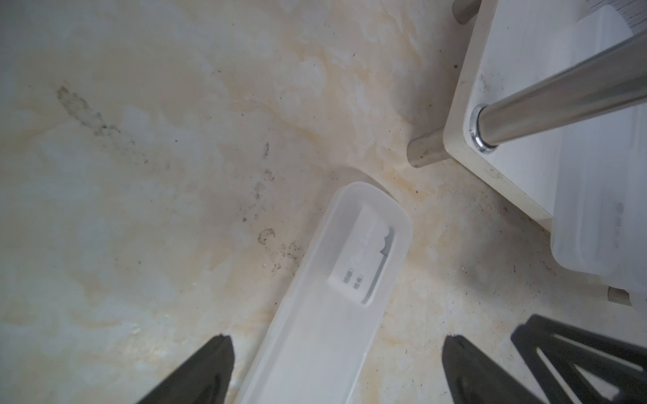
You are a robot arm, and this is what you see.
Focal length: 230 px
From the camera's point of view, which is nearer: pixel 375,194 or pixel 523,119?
pixel 523,119
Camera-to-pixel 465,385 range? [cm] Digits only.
7.4
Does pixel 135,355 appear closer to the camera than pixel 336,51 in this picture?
Yes
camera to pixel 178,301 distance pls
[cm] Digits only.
14.7
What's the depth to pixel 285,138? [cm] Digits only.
18.2
